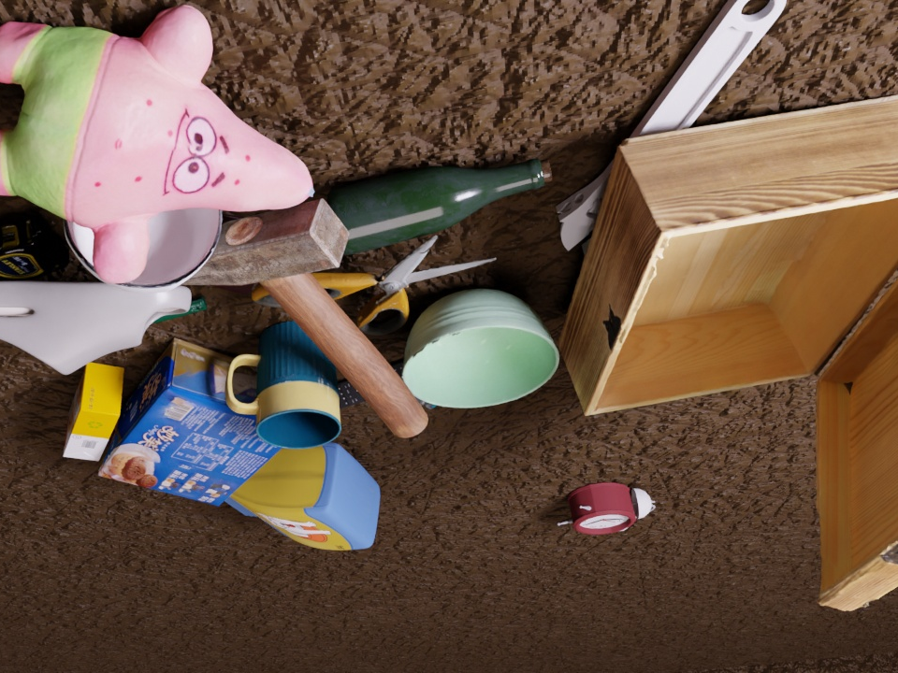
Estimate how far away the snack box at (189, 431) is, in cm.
95.5
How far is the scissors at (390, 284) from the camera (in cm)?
76.6
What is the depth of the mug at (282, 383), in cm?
86.0
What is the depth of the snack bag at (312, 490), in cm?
112.9
